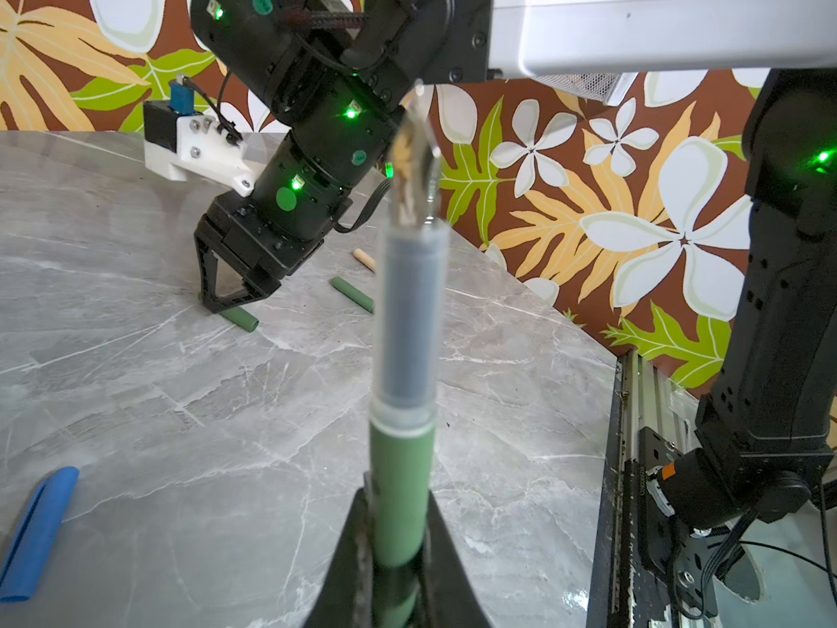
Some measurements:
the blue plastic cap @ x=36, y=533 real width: 0.023 metres
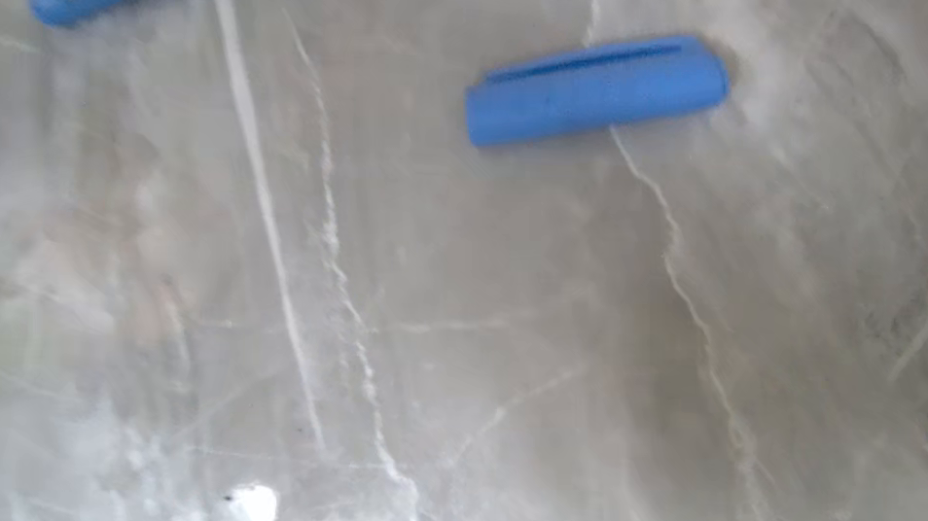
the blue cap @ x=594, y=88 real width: 0.019 metres
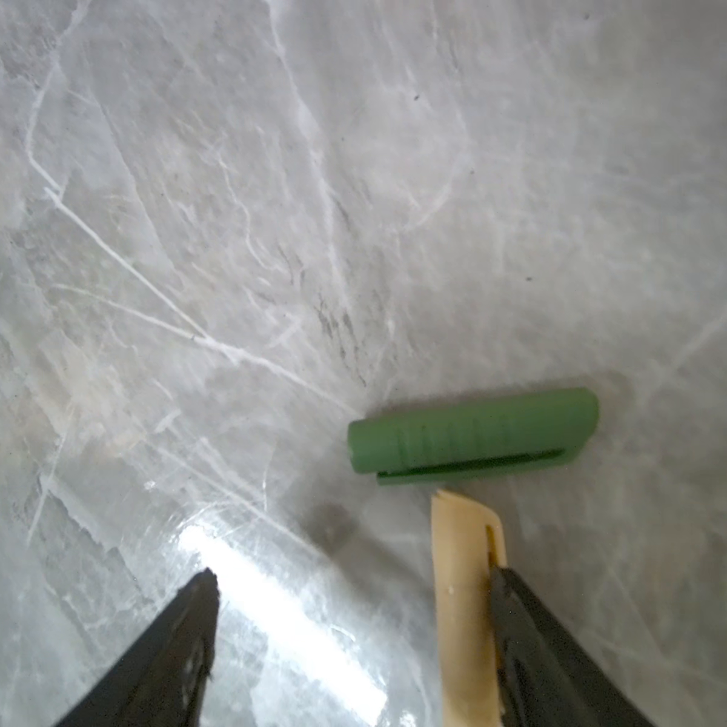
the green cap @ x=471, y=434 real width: 0.019 metres
